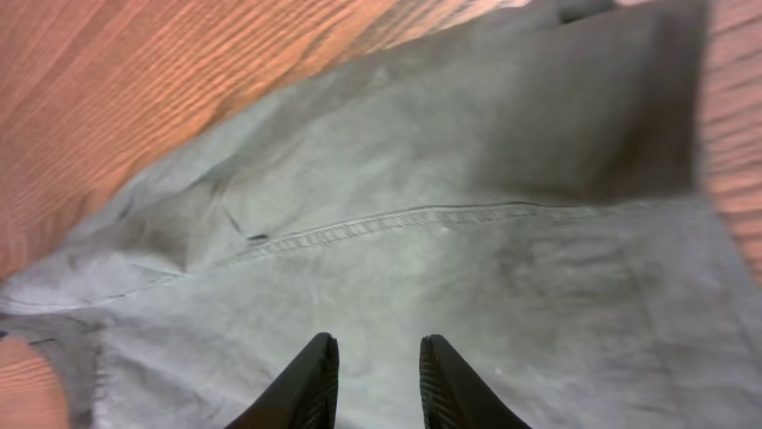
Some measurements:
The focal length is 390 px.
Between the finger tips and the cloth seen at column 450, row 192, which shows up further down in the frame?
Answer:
the finger tips
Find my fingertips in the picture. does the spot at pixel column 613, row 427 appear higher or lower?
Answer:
lower
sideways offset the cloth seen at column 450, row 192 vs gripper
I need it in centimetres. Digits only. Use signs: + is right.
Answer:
3.3
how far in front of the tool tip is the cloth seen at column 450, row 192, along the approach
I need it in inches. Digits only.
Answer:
3.8
